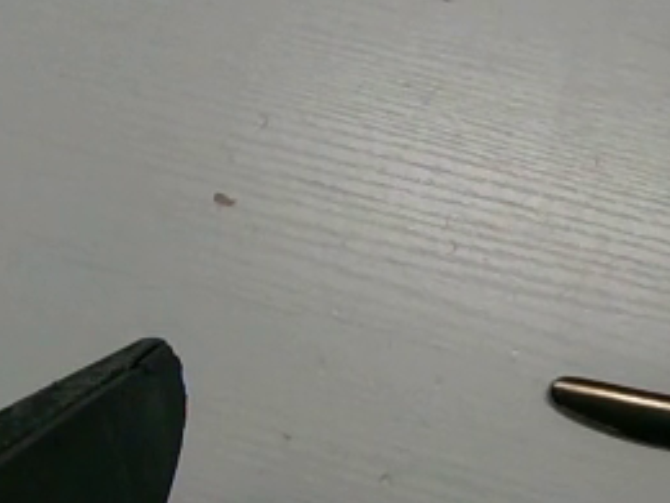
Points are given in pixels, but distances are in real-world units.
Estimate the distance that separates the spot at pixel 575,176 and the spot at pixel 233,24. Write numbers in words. Thirteen centimetres
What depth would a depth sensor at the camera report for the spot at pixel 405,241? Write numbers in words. Thirty-four centimetres
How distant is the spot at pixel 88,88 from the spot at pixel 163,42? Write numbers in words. Three centimetres
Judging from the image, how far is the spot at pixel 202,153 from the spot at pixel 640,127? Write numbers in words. Fifteen centimetres
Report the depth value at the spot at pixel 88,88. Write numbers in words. Thirty-five centimetres
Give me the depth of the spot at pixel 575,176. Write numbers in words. Thirty-four centimetres
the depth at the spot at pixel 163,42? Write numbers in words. Thirty-five centimetres
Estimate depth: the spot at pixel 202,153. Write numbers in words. Thirty-four centimetres
